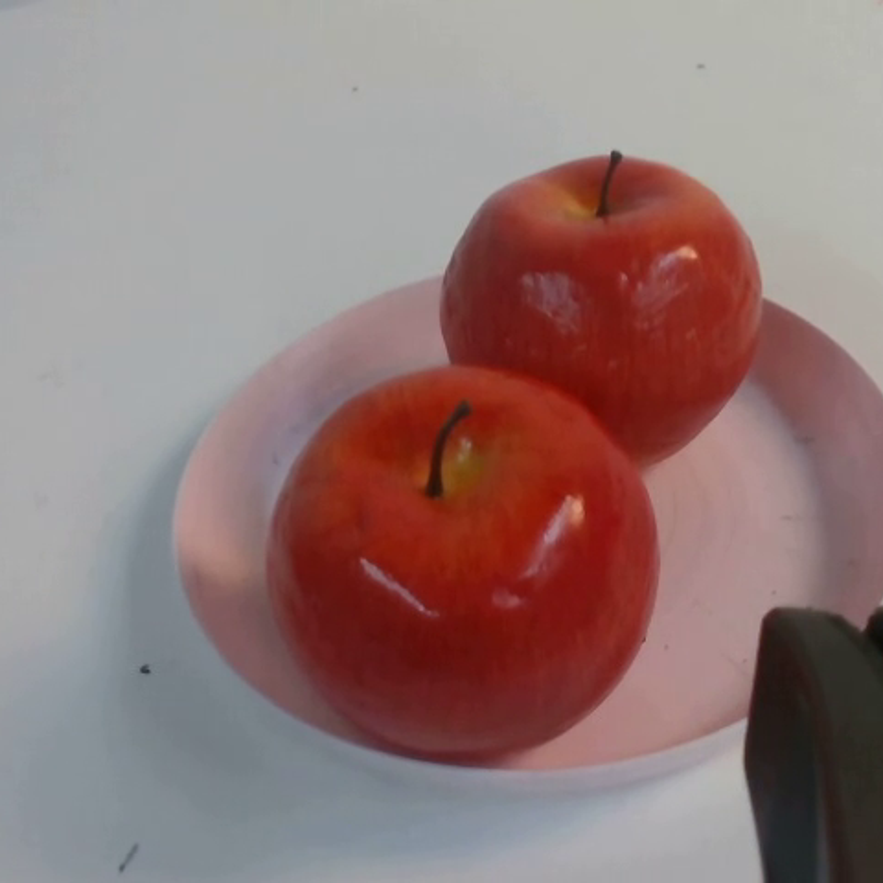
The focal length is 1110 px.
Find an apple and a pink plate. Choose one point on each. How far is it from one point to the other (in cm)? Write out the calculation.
Apple: pixel (464, 550), depth ≈ 20.8 cm
Pink plate: pixel (782, 506), depth ≈ 29.0 cm
Gap across the image ≈ 8.6 cm
Depth gap = 29.0 - 20.8 = 8.2 cm
Straight-line distance = sqrt(gap across the image^2 + depth gap^2) = sqrt(8.6^2 + 8.2^2) = 11.9 cm
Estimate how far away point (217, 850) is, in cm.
24.4
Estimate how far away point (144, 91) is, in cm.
54.4
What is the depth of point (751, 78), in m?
0.470
